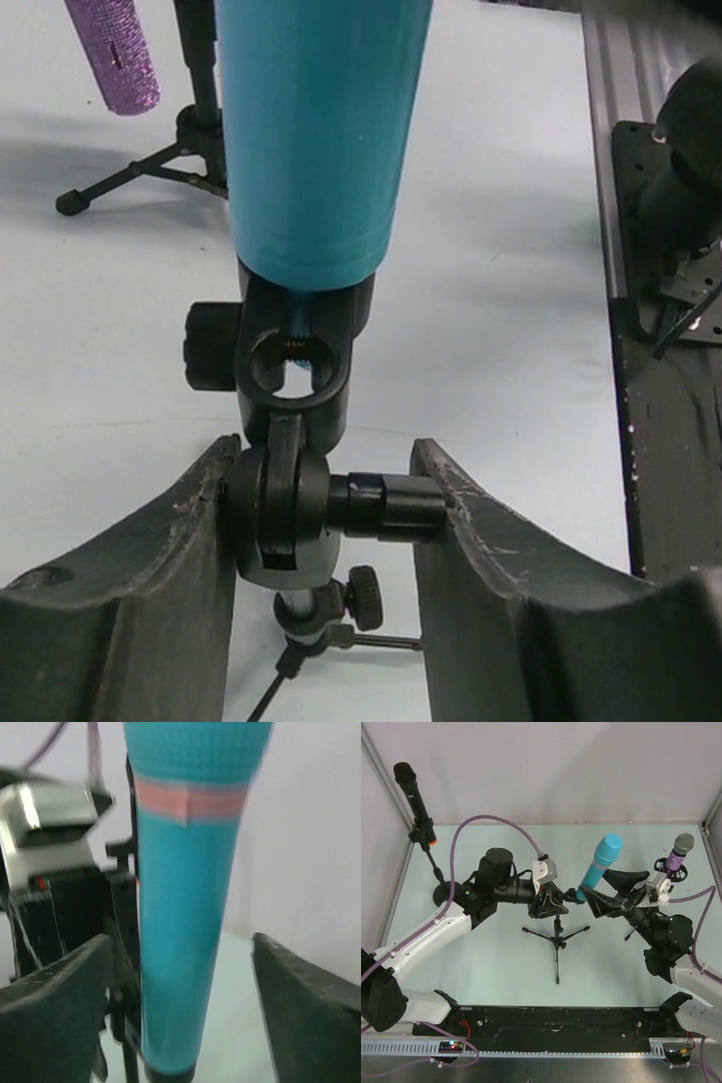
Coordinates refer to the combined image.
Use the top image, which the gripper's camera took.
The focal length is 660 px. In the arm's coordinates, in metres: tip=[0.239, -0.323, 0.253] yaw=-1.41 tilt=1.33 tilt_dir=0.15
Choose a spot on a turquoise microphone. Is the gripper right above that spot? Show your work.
Turquoise microphone: pixel (319, 140)
Spot straight below the gripper: (331, 453)
Gap right in the image: about -0.004 m
Gap up in the image: about 0.025 m
Image right, in the arm's axes = (cos(yaw), sin(yaw)) = (cos(-1.41), sin(-1.41)) = (0.160, -0.987)
Image up, in the arm's axes = (-sin(yaw), cos(yaw)) = (0.987, 0.160)
Move = gap right * image right + gap up * image up = -0.004 * (0.160, -0.987) + 0.025 * (0.987, 0.160) = (0.024, 0.008) m
Target = tip + move = (0.239, -0.323) + (0.024, 0.008) = (0.263, -0.315) m
Length of the move = sqrt(0.024^2 + 0.008^2) = 0.025 m
Lined up (within 0.02 m)? 0.025 >= 0.02, so no
